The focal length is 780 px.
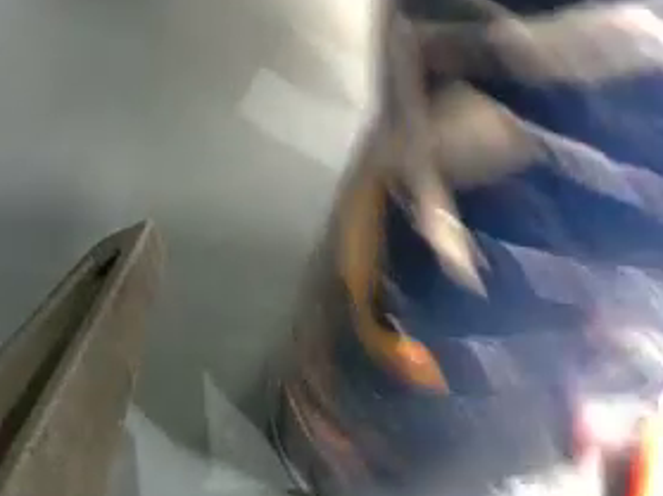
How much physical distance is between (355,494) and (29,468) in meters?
0.074

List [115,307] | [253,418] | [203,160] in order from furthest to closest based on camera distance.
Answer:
[203,160]
[253,418]
[115,307]

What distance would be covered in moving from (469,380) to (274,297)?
0.100 metres

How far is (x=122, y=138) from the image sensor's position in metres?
0.218

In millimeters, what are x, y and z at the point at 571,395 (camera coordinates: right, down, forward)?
(31, 19, 98)

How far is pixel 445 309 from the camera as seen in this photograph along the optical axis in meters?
0.091

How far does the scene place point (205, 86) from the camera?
0.758 ft

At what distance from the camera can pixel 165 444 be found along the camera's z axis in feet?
0.565

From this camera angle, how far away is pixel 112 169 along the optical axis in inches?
8.35

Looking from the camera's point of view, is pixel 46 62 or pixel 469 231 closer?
pixel 469 231

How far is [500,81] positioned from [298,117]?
15.9 cm

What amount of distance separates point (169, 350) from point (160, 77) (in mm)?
87

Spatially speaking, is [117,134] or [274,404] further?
[117,134]

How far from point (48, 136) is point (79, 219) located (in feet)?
0.094

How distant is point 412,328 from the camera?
0.096 metres

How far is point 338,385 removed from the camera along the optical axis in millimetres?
120

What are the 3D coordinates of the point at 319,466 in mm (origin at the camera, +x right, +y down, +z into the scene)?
(-2, 41, 145)

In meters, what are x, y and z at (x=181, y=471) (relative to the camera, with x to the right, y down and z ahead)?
(-0.032, 0.048, 0.169)

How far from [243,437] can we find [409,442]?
67mm

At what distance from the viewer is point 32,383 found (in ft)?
0.301

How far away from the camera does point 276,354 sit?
0.186 meters

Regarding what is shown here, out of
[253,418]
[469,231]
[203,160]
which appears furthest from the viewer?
[203,160]

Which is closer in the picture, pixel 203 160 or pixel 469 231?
pixel 469 231
